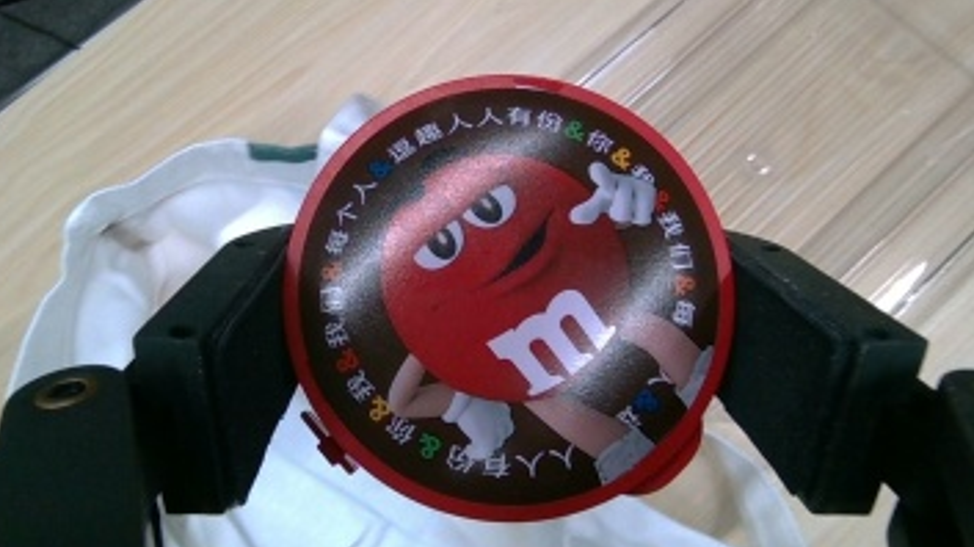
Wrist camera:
<question>Find the distance between the printed cartoon-candy lid at pixel [511, 283] and the camera. Reply in plain English.</question>
<answer>I'd estimate 0.077 m.</answer>
<question>The printed cartoon-candy lid at pixel [511, 283] width? Reply in plain English.</question>
<answer>It measures about 0.059 m.</answer>
